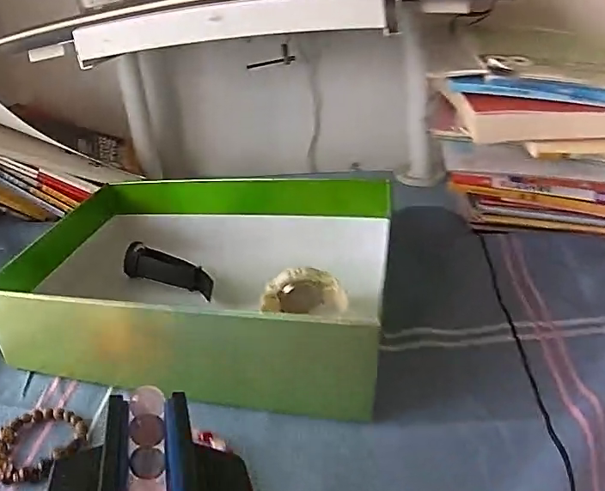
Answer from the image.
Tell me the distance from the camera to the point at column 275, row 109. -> 68.7 cm.
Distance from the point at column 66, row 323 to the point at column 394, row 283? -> 25.8 cm.
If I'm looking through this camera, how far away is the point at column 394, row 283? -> 43.5 cm.
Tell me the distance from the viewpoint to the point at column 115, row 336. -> 31.0 cm.
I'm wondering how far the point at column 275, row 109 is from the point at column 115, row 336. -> 45.3 cm.
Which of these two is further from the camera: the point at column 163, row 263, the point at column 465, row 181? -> The point at column 465, row 181.
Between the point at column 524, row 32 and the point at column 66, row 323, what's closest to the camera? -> The point at column 66, row 323.
